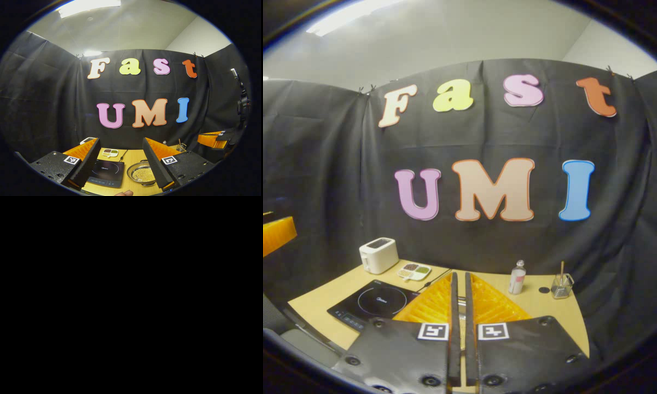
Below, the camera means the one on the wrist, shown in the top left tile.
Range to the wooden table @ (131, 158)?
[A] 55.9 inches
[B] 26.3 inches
B
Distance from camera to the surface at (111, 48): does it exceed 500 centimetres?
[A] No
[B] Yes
A
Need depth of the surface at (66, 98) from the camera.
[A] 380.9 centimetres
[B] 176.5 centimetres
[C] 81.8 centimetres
C
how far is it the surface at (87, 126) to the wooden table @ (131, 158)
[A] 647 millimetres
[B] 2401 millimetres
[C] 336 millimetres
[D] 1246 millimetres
A
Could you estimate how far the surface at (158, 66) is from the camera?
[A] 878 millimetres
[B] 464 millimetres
A
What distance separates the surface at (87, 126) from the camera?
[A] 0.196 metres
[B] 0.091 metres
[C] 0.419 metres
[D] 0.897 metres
D
